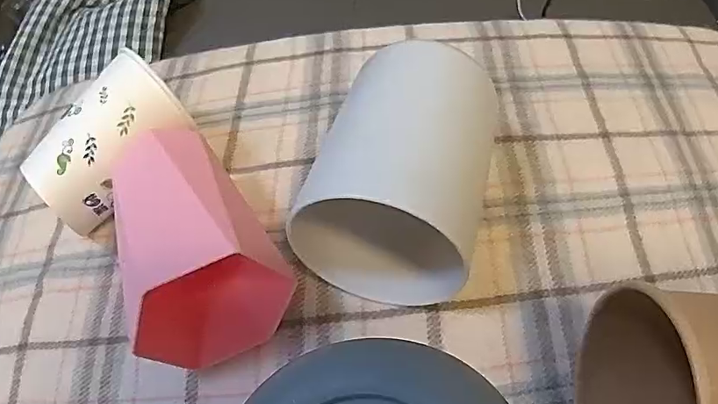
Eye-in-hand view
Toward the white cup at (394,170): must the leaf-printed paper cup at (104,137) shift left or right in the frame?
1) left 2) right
2

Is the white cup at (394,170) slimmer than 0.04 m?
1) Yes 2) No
2

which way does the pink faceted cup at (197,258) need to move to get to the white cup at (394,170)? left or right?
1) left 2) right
2

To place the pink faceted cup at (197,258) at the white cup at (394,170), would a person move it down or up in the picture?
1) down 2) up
2

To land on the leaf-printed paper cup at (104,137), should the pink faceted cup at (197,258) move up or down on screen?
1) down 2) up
2

